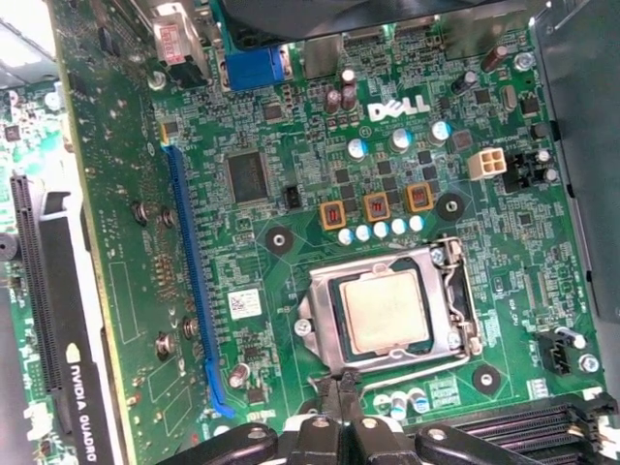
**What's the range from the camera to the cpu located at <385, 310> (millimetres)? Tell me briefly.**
Close to 157 mm.

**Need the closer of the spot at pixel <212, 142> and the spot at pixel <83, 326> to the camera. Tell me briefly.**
That's the spot at pixel <83, 326>.

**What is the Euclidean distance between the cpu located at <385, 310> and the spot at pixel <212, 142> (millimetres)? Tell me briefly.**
Best guess: 102 mm.

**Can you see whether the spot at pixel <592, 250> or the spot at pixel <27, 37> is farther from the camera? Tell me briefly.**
My answer is the spot at pixel <592, 250>.

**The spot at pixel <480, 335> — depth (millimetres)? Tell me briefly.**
I'd say 161 mm.

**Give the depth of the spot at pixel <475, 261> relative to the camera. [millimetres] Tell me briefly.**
164 mm from the camera.

